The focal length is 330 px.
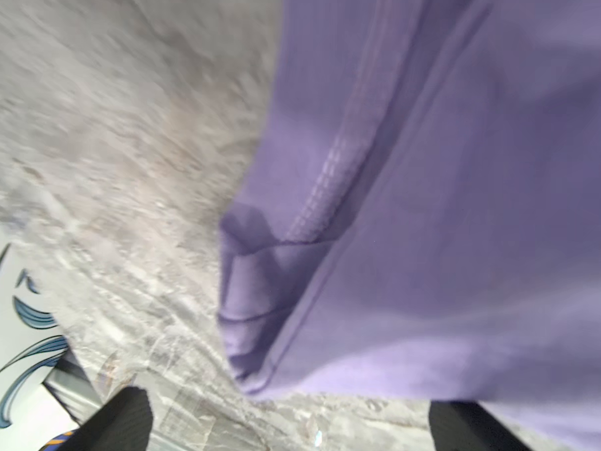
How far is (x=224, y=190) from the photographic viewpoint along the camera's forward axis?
0.089 m

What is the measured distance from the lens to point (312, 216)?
81 mm

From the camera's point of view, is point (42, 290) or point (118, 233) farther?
point (42, 290)

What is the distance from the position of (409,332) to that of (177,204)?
72mm

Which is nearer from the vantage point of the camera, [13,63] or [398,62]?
[398,62]

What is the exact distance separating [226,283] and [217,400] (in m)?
0.107

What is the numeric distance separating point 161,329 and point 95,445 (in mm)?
84

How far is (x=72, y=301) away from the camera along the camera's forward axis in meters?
0.163

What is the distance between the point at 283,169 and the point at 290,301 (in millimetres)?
37

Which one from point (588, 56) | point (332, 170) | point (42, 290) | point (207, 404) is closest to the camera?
point (588, 56)

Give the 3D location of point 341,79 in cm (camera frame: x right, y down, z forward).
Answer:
(0.8, -2.6, 6.3)

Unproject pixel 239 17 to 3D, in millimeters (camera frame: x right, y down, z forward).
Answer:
(-12, -37, 62)

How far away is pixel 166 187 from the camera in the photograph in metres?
0.095

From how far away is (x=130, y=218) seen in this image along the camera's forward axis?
0.110 meters

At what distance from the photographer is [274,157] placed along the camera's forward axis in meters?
0.077

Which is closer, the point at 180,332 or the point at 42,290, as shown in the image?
the point at 180,332

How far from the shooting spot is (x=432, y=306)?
7.7 cm

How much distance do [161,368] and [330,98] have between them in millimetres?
168

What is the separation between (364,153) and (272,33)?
1.11 inches

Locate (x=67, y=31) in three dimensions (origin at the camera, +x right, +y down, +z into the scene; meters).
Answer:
(-0.055, -0.042, 0.075)

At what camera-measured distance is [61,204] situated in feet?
0.387

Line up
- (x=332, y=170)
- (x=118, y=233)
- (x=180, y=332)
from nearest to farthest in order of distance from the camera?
(x=332, y=170) < (x=118, y=233) < (x=180, y=332)

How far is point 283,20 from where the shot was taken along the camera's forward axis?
60 mm
